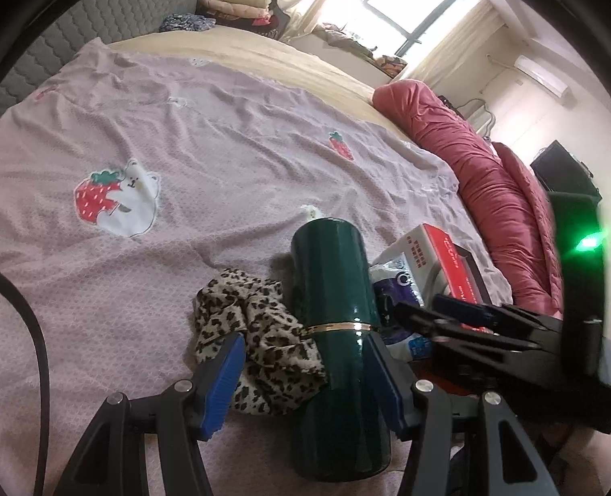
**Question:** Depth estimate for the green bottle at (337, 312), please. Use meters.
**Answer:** Estimated at 0.154 m.

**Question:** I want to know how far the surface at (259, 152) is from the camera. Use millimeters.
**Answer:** I'd estimate 314 mm.

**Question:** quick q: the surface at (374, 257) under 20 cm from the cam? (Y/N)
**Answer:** N

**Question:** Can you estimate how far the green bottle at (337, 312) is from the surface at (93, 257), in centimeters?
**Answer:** ~18.2 cm

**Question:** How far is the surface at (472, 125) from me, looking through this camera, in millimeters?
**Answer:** The camera is 2542 mm from the surface at (472, 125).

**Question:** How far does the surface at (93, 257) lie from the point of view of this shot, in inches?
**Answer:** That's 5.2 in.

